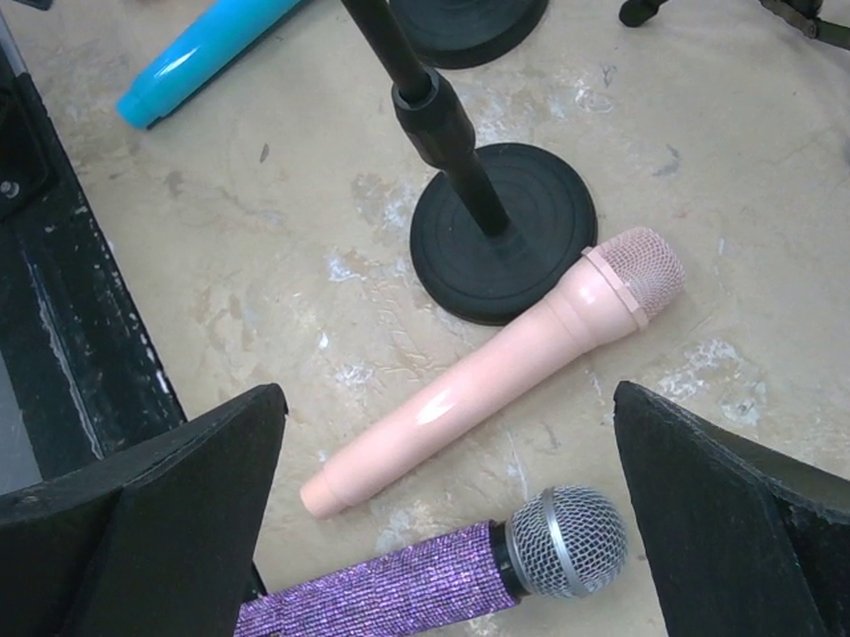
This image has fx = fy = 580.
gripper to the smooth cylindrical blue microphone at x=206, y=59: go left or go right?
Left.
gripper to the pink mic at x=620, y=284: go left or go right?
Right.
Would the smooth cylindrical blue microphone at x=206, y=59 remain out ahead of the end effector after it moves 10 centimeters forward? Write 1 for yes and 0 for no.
1
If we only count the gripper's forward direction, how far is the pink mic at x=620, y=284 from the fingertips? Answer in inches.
4.6 inches.
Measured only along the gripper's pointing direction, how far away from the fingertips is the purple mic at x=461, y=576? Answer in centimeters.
1.6 centimeters.
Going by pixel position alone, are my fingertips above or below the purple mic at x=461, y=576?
Above.
